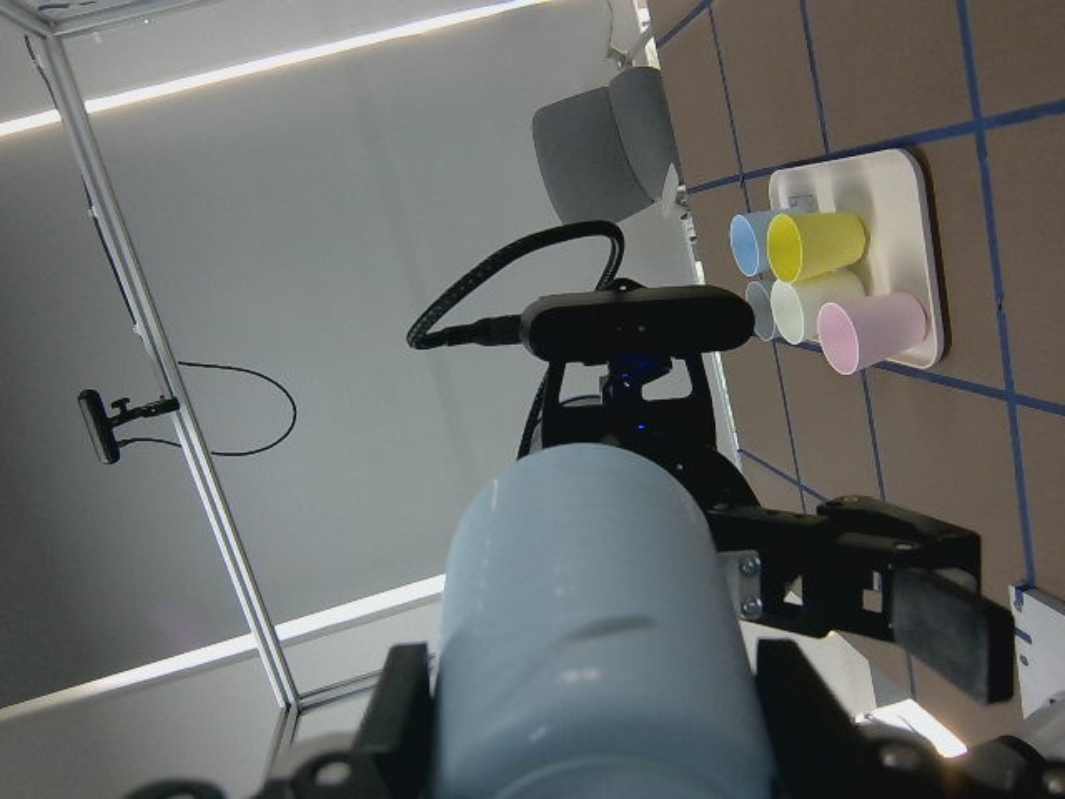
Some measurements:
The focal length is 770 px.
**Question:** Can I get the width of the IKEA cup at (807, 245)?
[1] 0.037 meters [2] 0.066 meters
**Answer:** [2] 0.066 meters

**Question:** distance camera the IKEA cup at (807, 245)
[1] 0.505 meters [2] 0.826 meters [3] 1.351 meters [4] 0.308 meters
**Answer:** [2] 0.826 meters

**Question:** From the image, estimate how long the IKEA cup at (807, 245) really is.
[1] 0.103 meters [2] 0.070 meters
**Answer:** [1] 0.103 meters

